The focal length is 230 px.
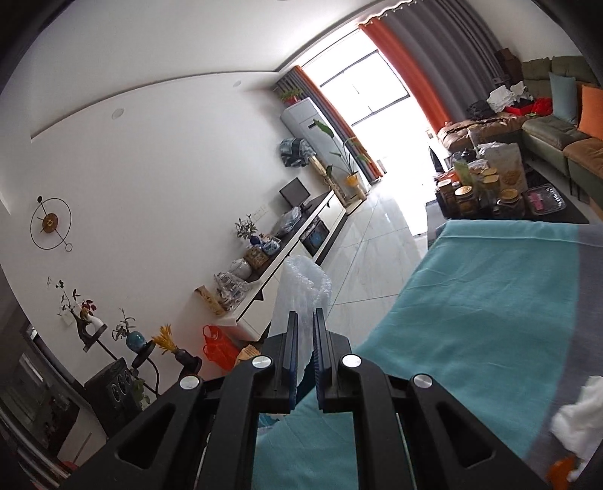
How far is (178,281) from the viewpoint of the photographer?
158.0 centimetres

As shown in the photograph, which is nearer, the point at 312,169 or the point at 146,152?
the point at 146,152

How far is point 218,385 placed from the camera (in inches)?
2.77

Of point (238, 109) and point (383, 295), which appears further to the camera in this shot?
point (238, 109)

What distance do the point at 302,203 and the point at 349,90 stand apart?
203.5 cm

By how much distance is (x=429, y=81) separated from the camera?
6.665ft

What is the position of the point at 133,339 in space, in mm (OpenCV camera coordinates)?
(-996, 460, 1024)

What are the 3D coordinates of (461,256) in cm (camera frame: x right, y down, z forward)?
(19.7, -0.5, 24.2)

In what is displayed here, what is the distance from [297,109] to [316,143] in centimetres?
58.6

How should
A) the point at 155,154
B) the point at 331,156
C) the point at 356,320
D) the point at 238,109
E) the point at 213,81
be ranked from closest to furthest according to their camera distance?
the point at 356,320 → the point at 155,154 → the point at 213,81 → the point at 238,109 → the point at 331,156

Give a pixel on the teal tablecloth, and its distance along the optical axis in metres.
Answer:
[490,302], 0.170 metres

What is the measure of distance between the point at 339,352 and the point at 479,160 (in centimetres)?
121.9

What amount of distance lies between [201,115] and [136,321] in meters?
2.147

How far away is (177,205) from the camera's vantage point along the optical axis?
5.579 feet

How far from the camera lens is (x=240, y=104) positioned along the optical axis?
2.451 metres

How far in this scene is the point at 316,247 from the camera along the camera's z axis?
7.320 ft

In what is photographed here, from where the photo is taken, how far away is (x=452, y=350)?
0.168m

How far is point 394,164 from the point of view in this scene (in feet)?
10.705
